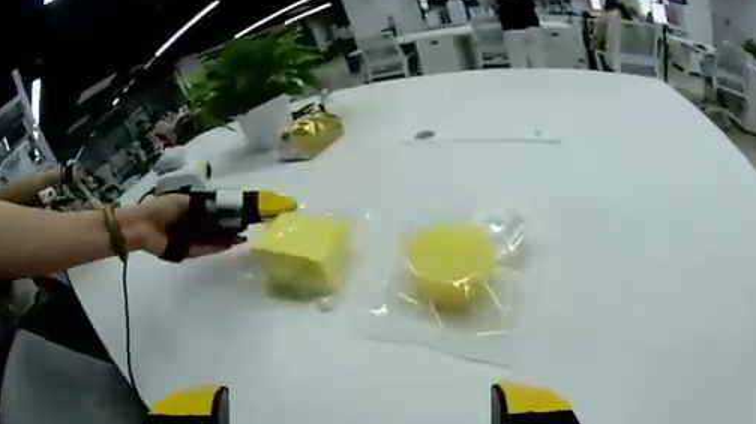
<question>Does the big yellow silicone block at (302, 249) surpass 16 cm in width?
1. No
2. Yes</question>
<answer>1</answer>
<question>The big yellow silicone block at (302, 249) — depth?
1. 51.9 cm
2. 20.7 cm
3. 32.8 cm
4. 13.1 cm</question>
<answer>3</answer>
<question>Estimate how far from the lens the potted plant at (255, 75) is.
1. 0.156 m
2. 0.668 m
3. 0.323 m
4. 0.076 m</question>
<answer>2</answer>
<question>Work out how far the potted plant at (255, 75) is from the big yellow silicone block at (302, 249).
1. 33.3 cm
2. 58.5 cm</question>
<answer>2</answer>
